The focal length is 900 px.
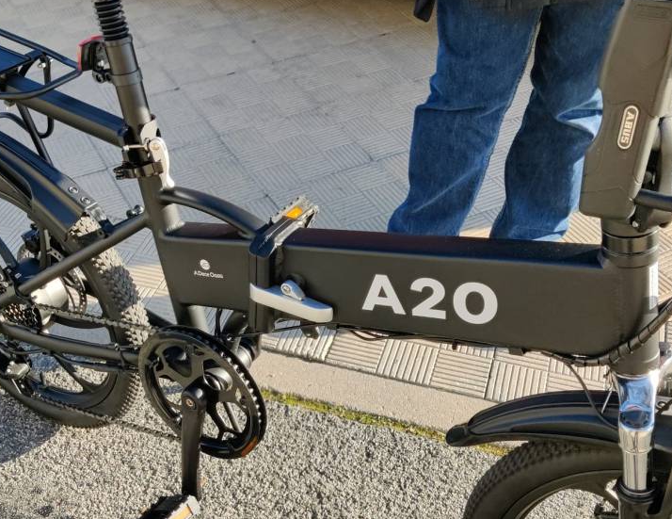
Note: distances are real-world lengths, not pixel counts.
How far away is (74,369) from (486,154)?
4.44 ft

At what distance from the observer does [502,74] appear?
227 centimetres

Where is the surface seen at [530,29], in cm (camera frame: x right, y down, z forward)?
(48, -56, 220)

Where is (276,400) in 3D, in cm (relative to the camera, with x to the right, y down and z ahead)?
(-18, 42, 269)

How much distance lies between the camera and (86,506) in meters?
2.42

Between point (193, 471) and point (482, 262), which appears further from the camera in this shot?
point (193, 471)

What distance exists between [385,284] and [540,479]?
462 mm

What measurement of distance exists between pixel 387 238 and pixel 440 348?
3.81 feet

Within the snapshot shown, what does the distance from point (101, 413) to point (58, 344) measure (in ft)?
0.90

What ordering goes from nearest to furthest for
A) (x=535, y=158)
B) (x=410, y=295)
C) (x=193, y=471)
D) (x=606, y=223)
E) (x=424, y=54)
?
(x=606, y=223), (x=410, y=295), (x=193, y=471), (x=535, y=158), (x=424, y=54)

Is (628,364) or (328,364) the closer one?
(628,364)

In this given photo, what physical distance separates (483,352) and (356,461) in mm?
560

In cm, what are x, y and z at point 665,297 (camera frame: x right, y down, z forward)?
(108, 12, 292)

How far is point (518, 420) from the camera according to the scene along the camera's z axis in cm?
164

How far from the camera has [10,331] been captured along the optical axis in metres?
2.45

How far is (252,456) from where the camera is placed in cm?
253

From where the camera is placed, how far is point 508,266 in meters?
1.56

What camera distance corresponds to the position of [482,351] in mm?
2788

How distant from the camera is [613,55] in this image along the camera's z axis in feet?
3.98

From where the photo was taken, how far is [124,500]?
2428 mm

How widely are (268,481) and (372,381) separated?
0.46m

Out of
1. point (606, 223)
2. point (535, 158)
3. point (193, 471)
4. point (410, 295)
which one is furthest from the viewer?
point (535, 158)

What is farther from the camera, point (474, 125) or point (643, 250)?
point (474, 125)
